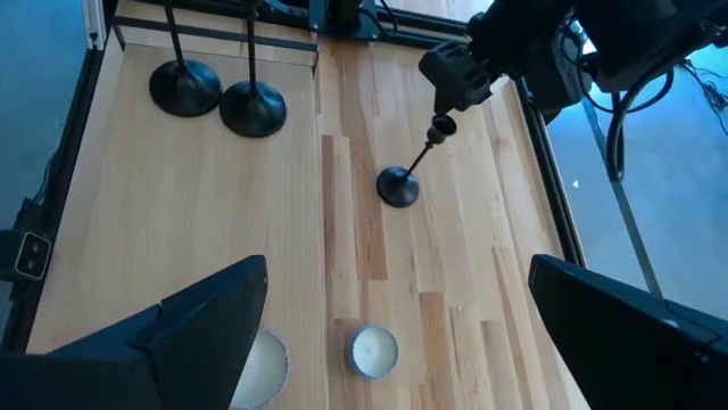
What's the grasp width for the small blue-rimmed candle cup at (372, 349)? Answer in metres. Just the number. 0.064
